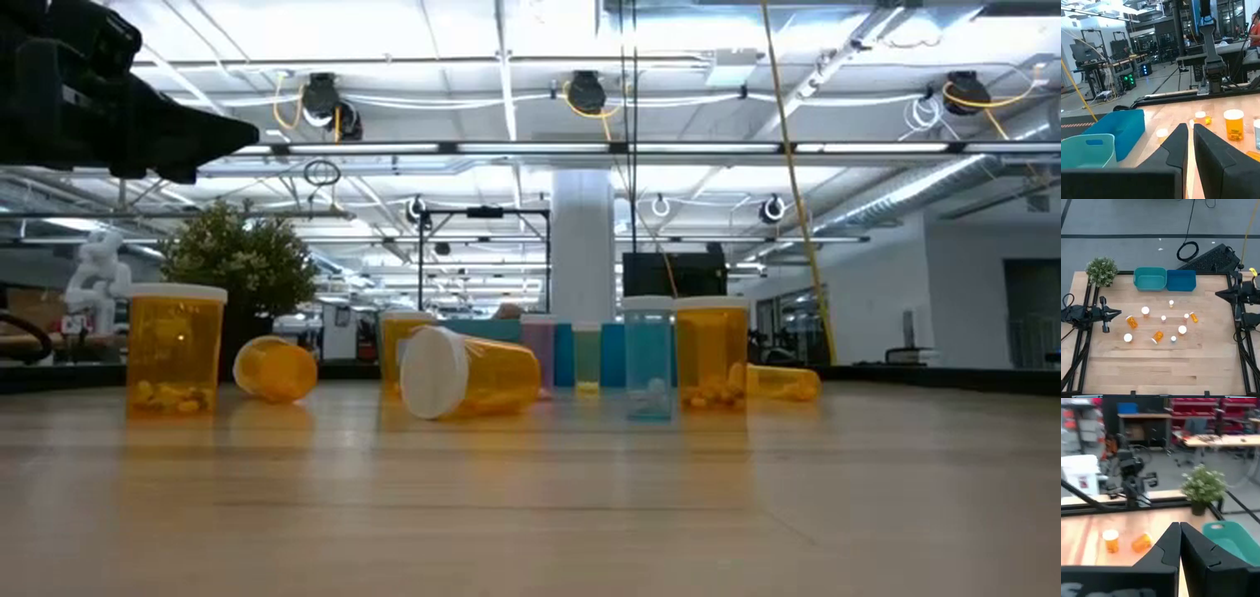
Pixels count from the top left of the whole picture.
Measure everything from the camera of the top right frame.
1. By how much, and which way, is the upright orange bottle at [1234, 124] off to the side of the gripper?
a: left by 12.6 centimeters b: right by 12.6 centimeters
b
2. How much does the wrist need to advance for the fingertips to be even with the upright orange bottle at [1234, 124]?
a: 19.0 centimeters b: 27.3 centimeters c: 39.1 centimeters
b
